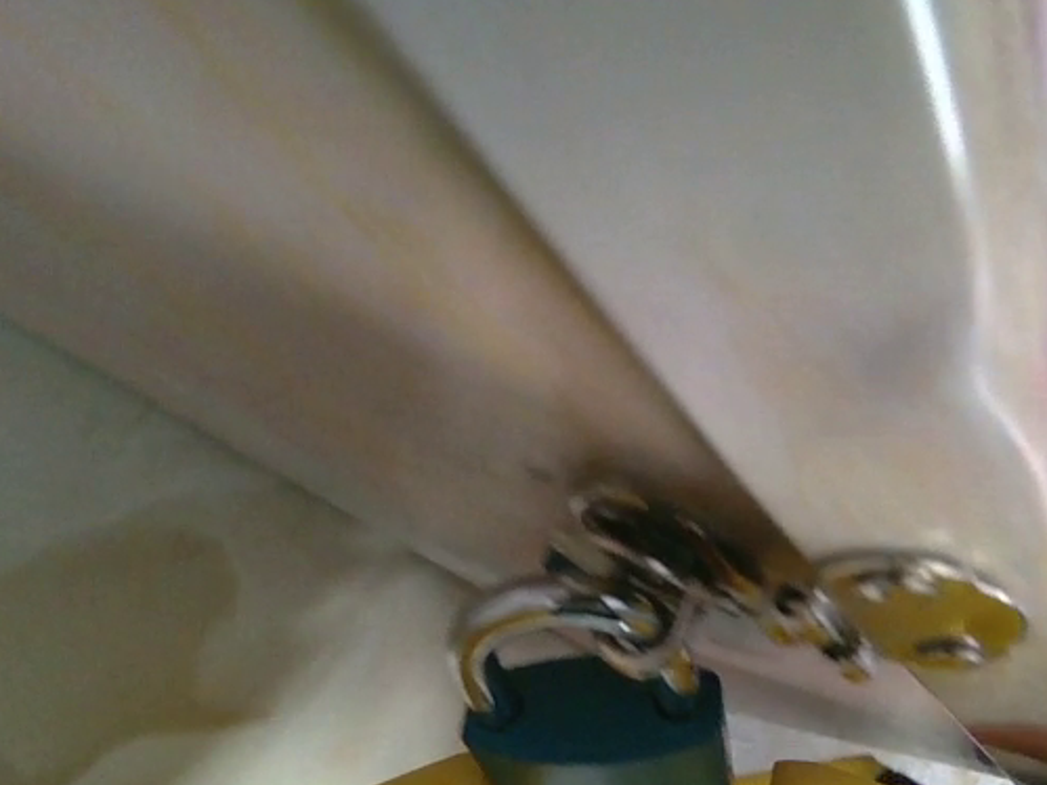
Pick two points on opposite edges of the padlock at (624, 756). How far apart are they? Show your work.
Physical size ≈ 2.4 cm
Edge pixels: (472, 753), (726, 759)
Size in pixels = √((726 - 472)² + (759 - 753)²) = 254 px
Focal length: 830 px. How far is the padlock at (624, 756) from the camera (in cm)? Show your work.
Distance = focal length × physical size / size in pixels = 830 × 2.4 / 254 = 7.8 cm
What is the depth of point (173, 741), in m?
0.093
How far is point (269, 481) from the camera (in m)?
0.100
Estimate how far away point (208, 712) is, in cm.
9.6
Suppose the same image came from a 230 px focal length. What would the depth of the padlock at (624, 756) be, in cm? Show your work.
Distance = focal length × physical size / size in pixels = 230 × 2.4 / 254 = 2.2 cm
